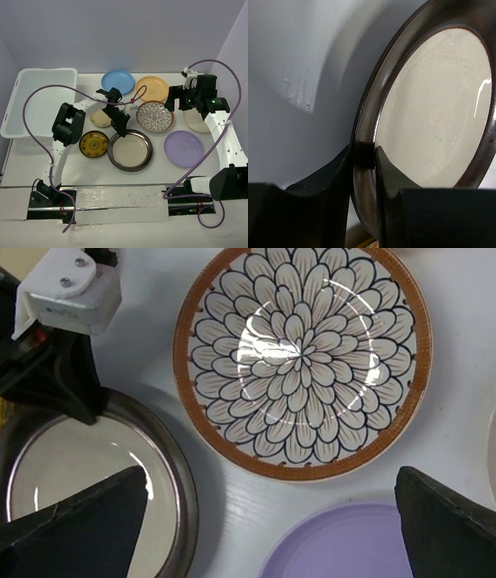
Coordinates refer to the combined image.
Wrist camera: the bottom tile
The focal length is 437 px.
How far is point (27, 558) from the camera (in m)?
0.08
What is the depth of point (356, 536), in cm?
35.9
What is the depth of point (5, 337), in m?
0.29
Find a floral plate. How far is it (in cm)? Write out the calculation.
Location: (302, 348)
Opposite edges: (173, 350), (430, 350)
Size in pixels = 430 - 173 = 257 px
Real size ≈ 20.3 cm
Depth = focal length * real size / size in pixels = 437 * 20.3 / 257 = 34.5 cm
